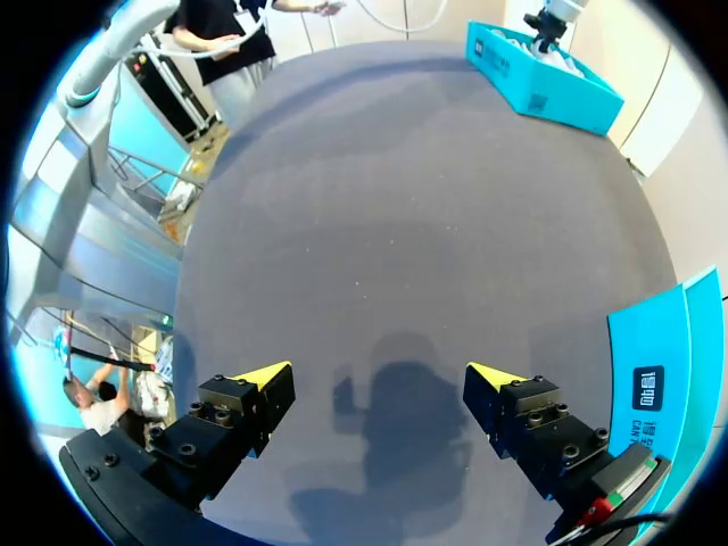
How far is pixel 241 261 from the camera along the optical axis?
11.54 inches

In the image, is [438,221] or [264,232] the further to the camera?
[264,232]

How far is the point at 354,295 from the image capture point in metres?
0.26

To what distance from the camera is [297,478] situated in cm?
19.9

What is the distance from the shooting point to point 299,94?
0.43 m

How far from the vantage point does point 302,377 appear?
0.782 feet

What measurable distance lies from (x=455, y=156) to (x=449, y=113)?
12.8 cm

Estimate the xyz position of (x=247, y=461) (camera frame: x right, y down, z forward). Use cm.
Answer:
(-17.0, 23.3, 20.6)

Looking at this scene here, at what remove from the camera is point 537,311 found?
232mm

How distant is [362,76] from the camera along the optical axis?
16.90 inches

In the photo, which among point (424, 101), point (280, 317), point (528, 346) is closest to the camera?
point (528, 346)

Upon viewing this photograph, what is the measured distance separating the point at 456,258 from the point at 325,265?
15.1cm

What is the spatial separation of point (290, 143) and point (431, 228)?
300 millimetres

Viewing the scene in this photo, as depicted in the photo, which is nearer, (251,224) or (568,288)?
(568,288)

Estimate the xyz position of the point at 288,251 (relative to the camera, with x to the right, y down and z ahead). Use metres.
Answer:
(-0.116, -0.036, 0.288)

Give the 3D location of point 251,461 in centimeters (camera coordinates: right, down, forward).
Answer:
(-16.2, 23.0, 20.6)

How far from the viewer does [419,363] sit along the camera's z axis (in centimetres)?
23.2

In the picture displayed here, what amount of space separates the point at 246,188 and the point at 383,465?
44.3 centimetres

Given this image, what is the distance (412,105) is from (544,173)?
268 mm

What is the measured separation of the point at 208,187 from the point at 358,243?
0.35 m

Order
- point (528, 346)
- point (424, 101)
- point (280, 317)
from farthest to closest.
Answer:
point (424, 101), point (280, 317), point (528, 346)

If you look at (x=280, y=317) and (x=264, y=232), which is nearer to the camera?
(x=280, y=317)

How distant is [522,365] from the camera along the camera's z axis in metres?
0.22
